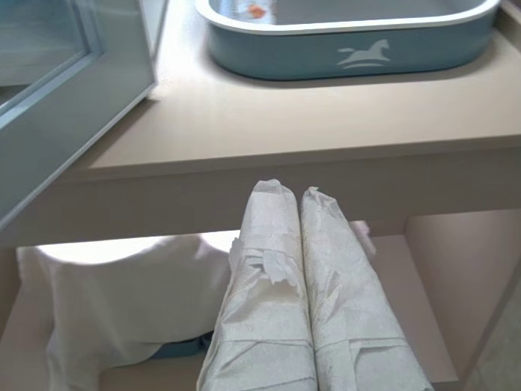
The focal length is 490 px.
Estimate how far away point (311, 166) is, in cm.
45.7
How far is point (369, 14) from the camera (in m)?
0.646
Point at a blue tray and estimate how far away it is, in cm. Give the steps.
Position in the image: (350, 42)
Endpoints: (208, 23), (492, 23)
Size in pixels = 492 - 208 = 284 px
Real size: about 30.7 cm
Depth = focal length * real size / size in pixels = 490 * 30.7 / 284 = 53.0 cm
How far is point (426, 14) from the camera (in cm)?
63.1
